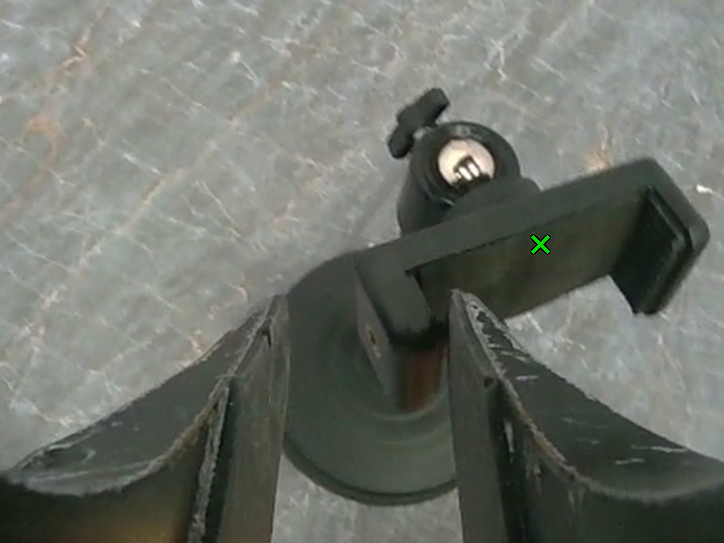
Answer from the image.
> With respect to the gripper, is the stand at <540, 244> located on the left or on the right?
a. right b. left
a
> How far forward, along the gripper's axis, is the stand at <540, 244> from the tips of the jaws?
0.015 metres
